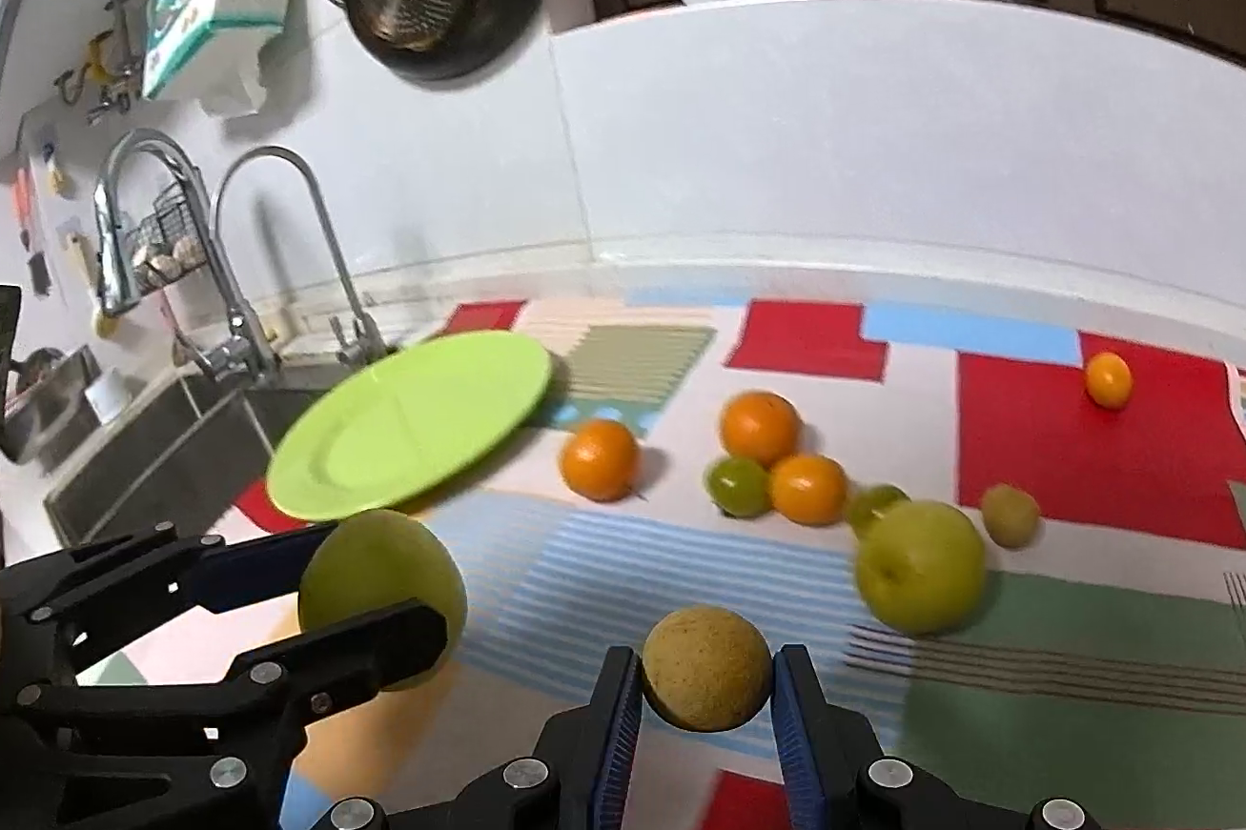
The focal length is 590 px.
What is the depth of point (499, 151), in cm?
41.9
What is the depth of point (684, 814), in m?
0.170
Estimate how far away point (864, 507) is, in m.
0.239
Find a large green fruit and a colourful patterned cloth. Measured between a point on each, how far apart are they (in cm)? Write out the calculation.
Large green fruit: at (922, 569), depth ≈ 18.8 cm
Colourful patterned cloth: at (1186, 663), depth ≈ 17.3 cm
Difference across the image ≈ 13.1 cm
Depth difference = 18.8 - 17.3 = 1.5 cm
Straight-line distance = √(difference across the image² + depth difference²) = √(13.1² + 1.5²) = 13.2 cm
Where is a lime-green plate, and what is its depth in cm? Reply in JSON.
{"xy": [408, 422], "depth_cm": 37.2}
